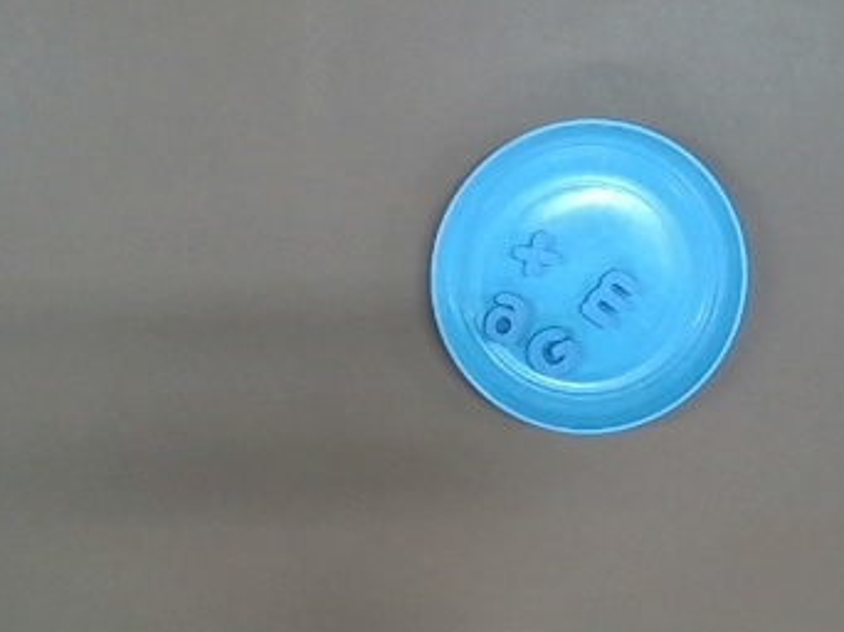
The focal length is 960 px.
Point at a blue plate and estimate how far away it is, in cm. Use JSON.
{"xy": [588, 255], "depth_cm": 61.0}
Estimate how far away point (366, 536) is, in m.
0.666
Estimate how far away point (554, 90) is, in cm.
59.2
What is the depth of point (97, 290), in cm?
63.0
